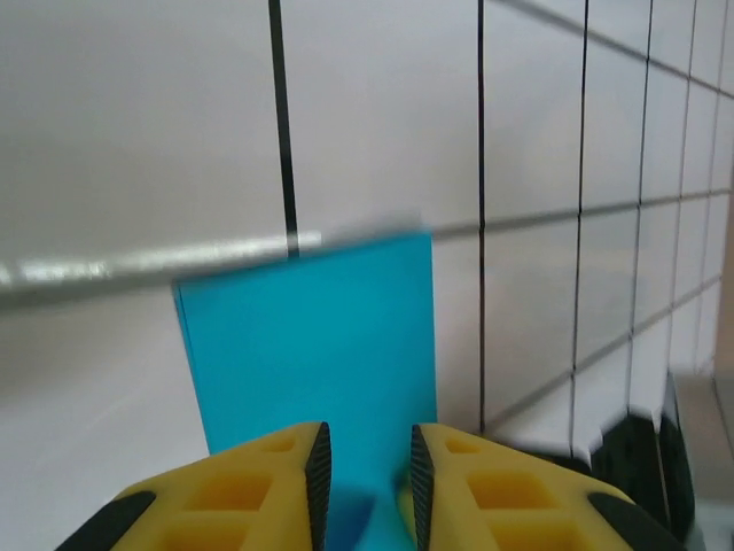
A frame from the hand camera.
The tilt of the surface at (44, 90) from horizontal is 0 degrees.
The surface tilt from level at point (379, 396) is 0 degrees.
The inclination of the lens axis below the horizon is 48 degrees.
